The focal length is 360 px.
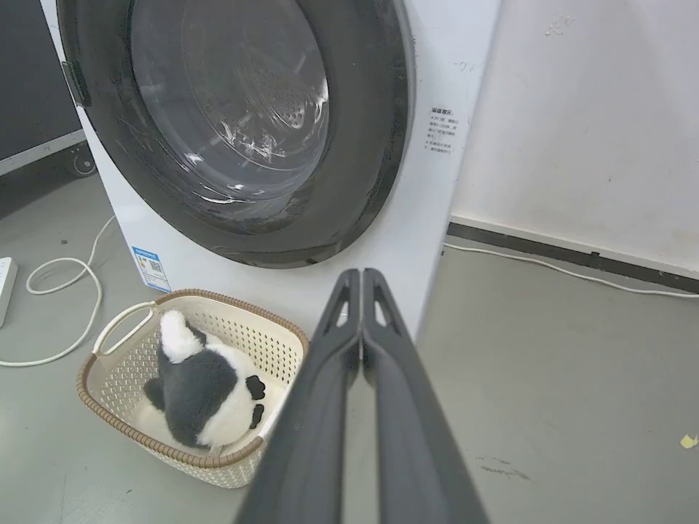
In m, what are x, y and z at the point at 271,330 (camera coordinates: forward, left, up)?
(0.606, 0.129, -0.114)

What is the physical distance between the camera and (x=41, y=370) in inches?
26.22

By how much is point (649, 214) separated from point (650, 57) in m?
0.35

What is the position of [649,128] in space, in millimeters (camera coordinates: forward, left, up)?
(750, -640, 285)

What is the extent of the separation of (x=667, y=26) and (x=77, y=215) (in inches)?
59.35

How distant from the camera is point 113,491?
51.3 cm

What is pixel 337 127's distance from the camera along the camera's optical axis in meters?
0.41

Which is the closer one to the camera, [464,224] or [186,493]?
[186,493]

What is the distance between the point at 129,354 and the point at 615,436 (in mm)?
856

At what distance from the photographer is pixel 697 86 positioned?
0.69m

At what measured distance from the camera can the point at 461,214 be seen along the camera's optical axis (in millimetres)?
1003

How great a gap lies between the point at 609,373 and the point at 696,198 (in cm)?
45.9

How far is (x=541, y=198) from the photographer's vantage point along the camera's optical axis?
90.7 cm

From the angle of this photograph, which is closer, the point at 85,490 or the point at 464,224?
the point at 85,490

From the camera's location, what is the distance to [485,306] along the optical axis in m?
0.85

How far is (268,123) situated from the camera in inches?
20.48

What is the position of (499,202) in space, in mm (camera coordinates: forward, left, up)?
(952, -398, 159)

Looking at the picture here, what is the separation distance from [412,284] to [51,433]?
649 mm

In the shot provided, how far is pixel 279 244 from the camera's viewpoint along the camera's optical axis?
522 millimetres

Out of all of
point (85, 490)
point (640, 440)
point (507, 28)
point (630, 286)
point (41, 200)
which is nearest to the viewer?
point (85, 490)

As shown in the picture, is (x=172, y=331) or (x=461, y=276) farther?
(x=461, y=276)

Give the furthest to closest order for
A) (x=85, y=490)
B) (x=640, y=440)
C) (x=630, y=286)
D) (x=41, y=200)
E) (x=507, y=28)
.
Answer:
(x=41, y=200) → (x=630, y=286) → (x=507, y=28) → (x=640, y=440) → (x=85, y=490)

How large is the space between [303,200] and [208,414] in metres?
0.34
